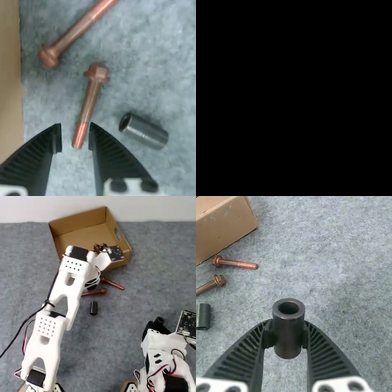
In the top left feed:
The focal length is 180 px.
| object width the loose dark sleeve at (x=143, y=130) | 0.7 inches |
